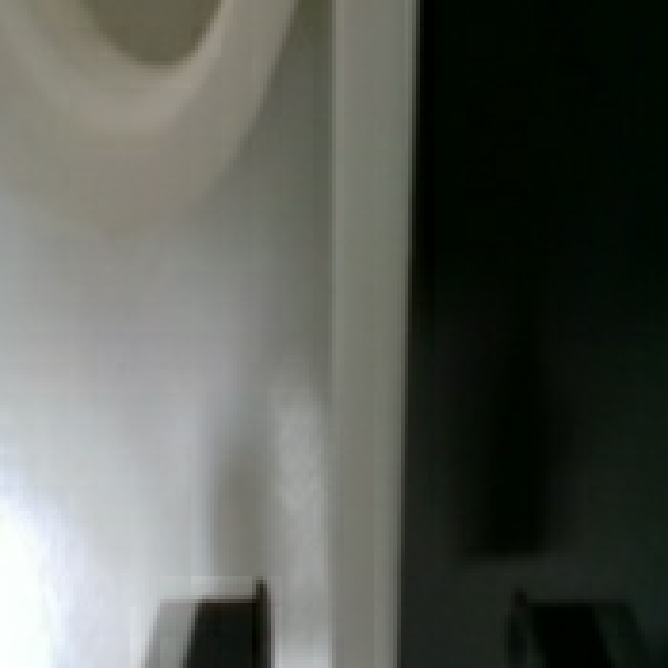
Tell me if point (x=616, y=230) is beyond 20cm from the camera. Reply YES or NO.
NO
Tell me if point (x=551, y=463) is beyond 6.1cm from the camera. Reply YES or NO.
YES
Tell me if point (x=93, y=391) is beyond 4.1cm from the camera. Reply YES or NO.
YES
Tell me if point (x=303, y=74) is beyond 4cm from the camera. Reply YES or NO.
YES
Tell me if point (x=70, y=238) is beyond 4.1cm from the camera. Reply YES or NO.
YES
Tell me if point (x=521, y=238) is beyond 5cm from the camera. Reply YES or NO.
YES
